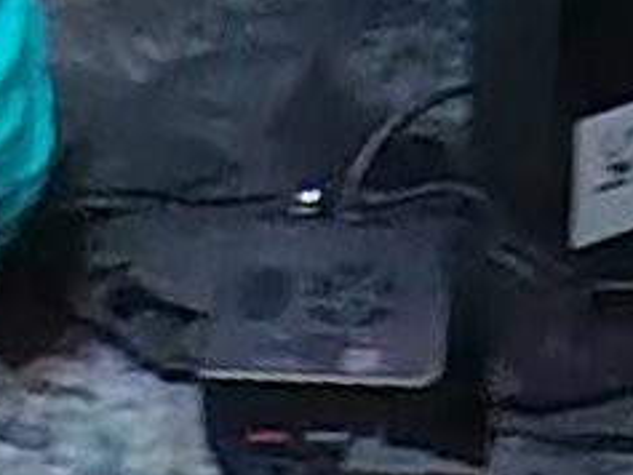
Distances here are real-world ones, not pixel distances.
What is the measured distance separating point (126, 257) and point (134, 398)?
0.178 feet

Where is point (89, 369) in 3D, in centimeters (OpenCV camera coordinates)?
(-8.0, 4.7, 60.6)

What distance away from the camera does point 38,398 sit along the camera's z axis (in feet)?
1.943

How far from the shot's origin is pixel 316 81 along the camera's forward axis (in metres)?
0.703

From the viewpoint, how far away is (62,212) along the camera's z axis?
627 mm

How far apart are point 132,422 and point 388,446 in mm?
105

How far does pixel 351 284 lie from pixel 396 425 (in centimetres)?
5.3

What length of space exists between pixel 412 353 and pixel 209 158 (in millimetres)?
162

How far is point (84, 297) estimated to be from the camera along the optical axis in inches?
24.33

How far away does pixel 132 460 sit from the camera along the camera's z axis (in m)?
0.567

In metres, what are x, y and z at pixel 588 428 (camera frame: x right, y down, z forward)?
(0.085, 0.061, 0.558)

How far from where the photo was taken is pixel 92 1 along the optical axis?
807mm

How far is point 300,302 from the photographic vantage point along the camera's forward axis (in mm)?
543

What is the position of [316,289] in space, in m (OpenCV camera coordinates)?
(0.000, 0.017, 0.553)

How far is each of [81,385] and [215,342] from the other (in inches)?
3.19

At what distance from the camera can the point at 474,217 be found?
1.872 feet

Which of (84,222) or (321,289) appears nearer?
(321,289)

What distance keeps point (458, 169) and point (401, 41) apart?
0.161 meters

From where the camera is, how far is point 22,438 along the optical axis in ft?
1.892

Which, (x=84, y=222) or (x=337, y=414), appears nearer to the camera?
(x=337, y=414)
